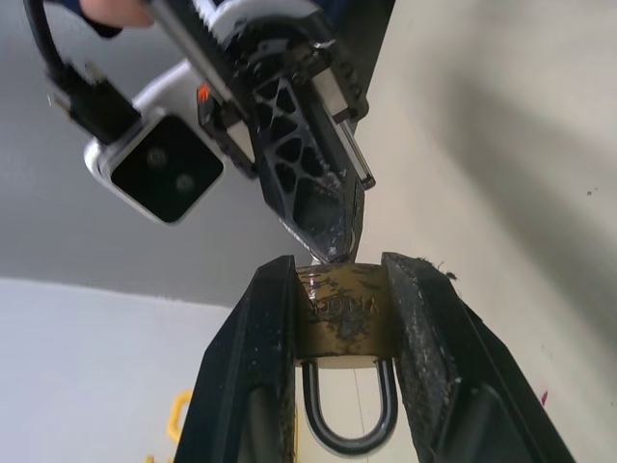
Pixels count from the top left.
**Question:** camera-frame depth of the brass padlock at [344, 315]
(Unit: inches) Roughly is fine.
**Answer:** 4 inches

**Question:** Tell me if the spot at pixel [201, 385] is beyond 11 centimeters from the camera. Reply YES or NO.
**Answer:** NO

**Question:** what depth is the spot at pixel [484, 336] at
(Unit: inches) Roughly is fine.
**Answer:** 3 inches

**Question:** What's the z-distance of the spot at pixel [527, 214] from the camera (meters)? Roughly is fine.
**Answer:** 0.20 meters

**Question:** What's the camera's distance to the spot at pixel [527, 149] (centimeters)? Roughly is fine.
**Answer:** 20 centimeters

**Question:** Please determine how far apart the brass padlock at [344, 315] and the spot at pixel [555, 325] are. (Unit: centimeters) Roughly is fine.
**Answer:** 13 centimeters

